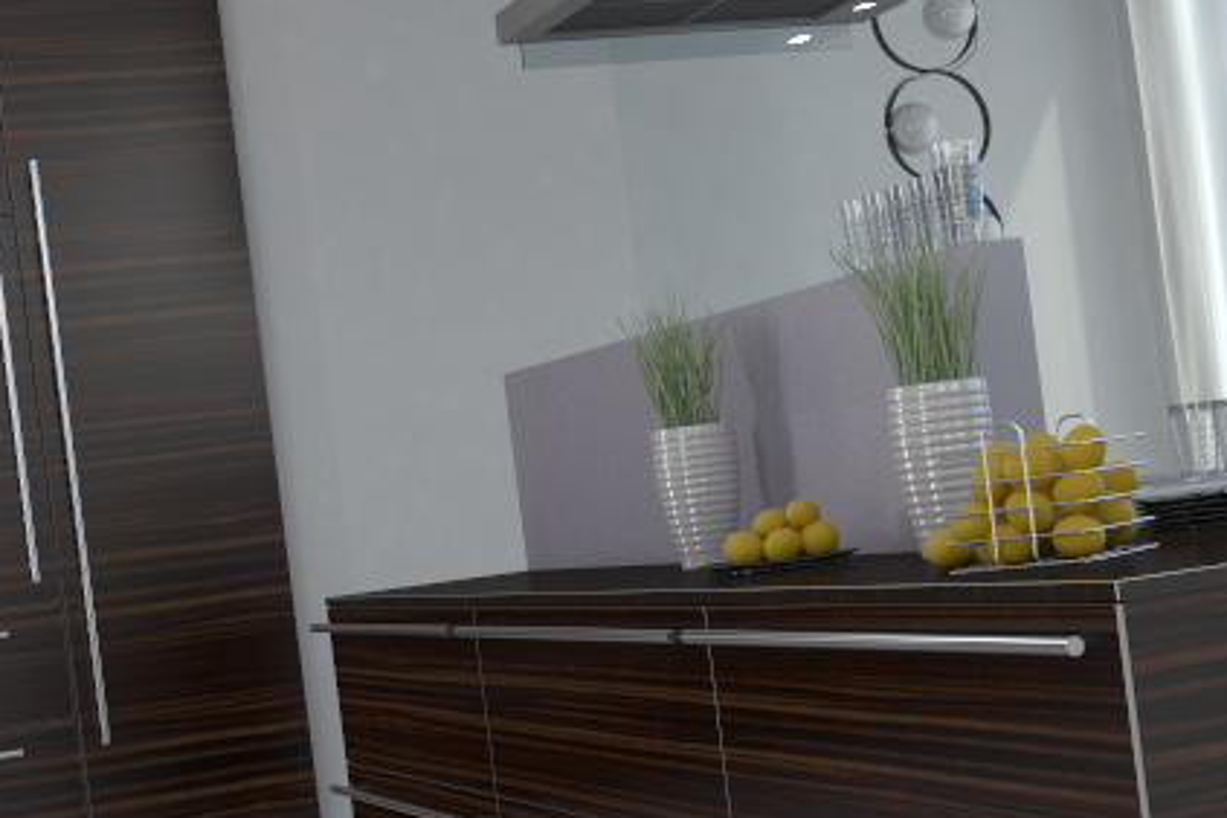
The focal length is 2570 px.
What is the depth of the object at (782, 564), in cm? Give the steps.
Edges: (709, 568), (859, 549)
True size ≈ 23.4 cm
Size in the image = √((859 - 709)² + (568 - 549)²) = 151 px
Distance from the camera = focal length × true size / size in the image = 2570 × 23.4 / 151 = 398.3 cm
